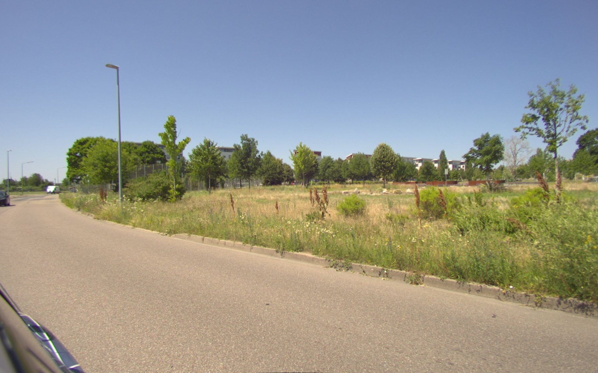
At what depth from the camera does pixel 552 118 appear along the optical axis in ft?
46.7

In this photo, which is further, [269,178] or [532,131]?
[269,178]

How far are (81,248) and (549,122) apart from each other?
757 inches

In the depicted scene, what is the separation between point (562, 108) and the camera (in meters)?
14.4

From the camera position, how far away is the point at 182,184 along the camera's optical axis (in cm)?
2411

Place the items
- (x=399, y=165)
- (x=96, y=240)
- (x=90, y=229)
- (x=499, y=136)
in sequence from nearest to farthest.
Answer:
(x=96, y=240) < (x=90, y=229) < (x=499, y=136) < (x=399, y=165)

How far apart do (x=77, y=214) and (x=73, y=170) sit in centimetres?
7043

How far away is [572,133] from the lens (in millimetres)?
13906

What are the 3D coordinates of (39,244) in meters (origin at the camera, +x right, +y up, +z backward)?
(-7.33, -1.65, -8.92)

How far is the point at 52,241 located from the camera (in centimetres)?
935

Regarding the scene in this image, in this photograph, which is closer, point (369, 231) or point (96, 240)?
point (369, 231)

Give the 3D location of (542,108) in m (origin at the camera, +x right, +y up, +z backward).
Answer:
(11.67, 3.52, -14.62)

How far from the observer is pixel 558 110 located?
14.3m

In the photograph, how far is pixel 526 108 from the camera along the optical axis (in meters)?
15.0

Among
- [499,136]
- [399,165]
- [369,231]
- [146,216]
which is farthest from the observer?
[399,165]

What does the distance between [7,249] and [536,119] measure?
2077 cm

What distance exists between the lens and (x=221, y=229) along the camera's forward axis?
29.2 feet

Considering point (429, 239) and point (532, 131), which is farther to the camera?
point (532, 131)

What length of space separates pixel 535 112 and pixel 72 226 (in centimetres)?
2159

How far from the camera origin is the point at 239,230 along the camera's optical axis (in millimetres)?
8865

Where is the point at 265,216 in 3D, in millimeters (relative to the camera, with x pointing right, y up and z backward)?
(-1018, -1066, -11057)

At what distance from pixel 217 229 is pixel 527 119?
50.7 feet

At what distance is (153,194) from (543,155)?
61.7m
